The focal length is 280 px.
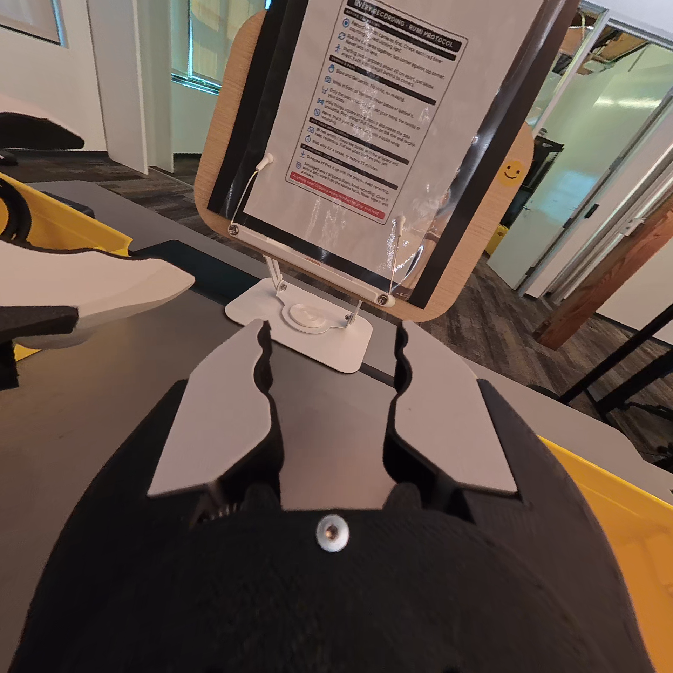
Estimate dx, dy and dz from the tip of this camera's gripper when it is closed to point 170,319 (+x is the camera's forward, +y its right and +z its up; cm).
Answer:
(23.7, -22.3, 1.6)

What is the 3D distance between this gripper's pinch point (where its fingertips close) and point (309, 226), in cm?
22.2

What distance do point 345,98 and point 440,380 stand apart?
33.4cm

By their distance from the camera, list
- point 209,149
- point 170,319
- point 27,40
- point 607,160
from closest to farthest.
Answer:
1. point 209,149
2. point 170,319
3. point 27,40
4. point 607,160

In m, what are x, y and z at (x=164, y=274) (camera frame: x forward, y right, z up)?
(0.126, -0.077, 0.028)

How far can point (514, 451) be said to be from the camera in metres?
0.069

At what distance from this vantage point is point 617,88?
3.170m

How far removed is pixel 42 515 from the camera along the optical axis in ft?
0.654

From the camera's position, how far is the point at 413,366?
0.097 metres

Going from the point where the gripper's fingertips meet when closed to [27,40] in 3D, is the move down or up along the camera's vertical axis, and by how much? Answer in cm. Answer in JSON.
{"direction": "up", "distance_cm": 204.7}

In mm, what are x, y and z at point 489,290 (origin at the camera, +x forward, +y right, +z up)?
(3487, 1885, 569)

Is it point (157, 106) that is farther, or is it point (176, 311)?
point (157, 106)

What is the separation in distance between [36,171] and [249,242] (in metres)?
2.971

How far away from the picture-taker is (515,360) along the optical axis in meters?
2.243

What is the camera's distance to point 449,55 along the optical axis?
0.271 m

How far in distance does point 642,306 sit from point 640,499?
5420mm

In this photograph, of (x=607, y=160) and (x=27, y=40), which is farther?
(x=607, y=160)

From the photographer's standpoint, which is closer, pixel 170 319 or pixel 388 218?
pixel 388 218

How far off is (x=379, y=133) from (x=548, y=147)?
5.963 meters

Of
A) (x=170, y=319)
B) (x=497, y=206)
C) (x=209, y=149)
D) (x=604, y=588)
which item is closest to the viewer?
(x=604, y=588)

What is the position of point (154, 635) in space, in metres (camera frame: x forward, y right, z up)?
(0.040, -0.026, -0.042)

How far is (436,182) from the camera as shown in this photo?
301 mm

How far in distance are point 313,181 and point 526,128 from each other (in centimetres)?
22.1

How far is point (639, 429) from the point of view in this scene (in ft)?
6.655

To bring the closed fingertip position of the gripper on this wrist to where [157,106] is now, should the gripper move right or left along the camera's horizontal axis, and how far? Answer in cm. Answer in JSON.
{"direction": "left", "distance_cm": 170.7}

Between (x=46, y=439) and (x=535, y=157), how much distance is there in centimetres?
638.4

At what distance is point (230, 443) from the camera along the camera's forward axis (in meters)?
0.071
